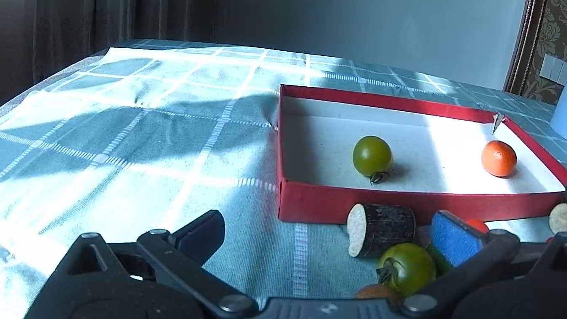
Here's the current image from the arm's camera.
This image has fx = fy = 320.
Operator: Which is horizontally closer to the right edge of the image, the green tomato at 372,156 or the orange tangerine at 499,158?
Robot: The orange tangerine.
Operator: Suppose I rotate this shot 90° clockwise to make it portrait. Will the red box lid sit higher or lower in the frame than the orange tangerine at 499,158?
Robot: Higher.
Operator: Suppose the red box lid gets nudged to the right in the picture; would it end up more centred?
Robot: No.
